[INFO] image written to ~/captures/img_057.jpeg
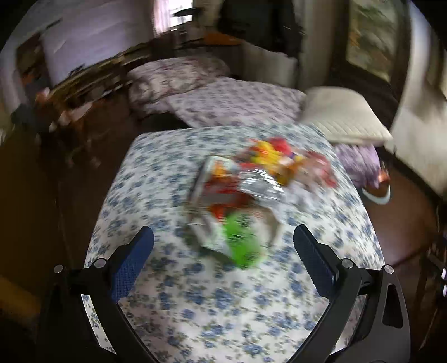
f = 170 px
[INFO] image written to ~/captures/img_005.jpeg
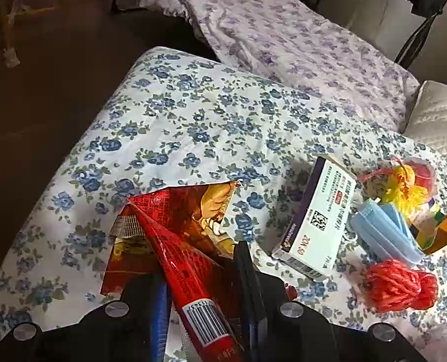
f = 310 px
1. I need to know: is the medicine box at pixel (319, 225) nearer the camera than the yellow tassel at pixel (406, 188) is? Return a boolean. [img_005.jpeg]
True
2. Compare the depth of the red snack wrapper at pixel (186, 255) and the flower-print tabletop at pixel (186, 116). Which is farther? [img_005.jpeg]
flower-print tabletop
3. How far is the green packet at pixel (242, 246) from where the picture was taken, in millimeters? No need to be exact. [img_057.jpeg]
193
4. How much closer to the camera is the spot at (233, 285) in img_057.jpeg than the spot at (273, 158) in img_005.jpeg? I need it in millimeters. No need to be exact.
105
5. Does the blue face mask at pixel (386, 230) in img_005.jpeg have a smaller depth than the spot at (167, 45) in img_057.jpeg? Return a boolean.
True
